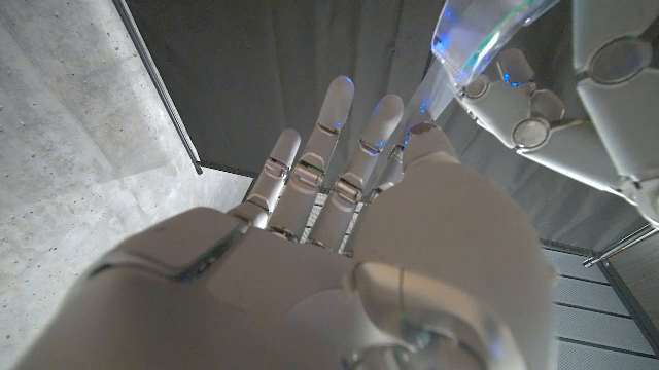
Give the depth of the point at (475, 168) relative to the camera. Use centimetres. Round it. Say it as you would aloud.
Sixty-nine centimetres
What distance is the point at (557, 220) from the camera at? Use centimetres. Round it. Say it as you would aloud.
Seventy-six centimetres
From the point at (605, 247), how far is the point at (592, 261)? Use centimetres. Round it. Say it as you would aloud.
Eight centimetres
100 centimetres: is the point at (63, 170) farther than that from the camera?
No
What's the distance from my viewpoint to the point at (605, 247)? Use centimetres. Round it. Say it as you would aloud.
Seventy-nine centimetres
